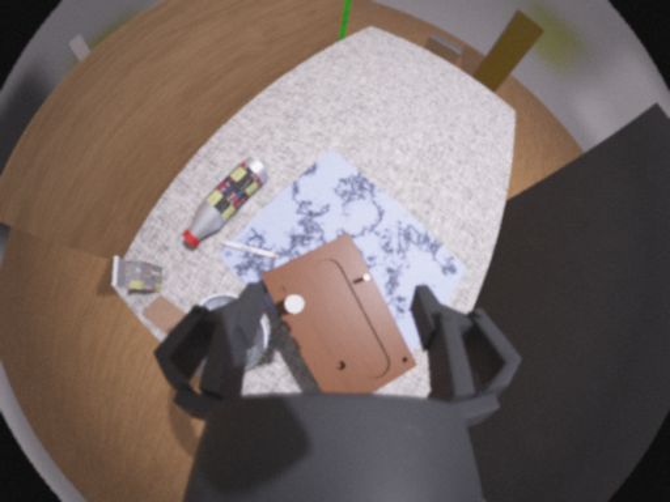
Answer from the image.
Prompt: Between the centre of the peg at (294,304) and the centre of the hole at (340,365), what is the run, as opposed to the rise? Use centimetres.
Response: 8.8

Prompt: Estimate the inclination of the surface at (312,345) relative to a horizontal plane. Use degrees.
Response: 0

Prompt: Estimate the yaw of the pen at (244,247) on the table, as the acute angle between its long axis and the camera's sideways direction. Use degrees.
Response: 13

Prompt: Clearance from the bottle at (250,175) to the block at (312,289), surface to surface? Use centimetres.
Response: 11.1

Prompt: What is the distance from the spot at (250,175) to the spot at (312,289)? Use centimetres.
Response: 19.3

